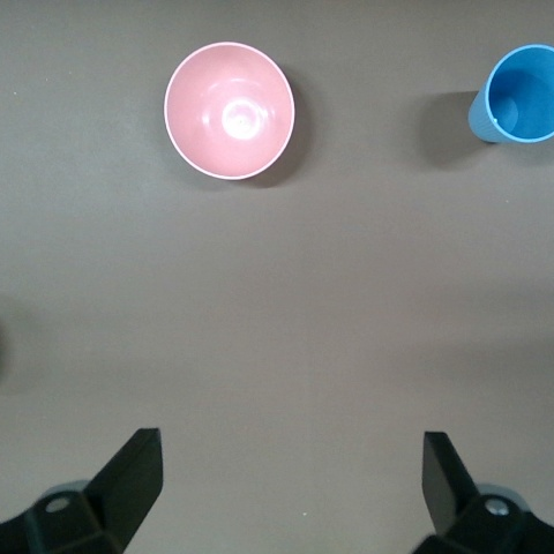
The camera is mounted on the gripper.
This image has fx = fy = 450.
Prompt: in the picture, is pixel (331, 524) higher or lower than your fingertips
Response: lower

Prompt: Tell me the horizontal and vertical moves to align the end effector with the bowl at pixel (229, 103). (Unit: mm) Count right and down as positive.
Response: [-95, -217]

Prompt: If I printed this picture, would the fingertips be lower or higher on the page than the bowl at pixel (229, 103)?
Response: lower

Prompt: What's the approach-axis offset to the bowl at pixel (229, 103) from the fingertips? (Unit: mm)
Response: 367

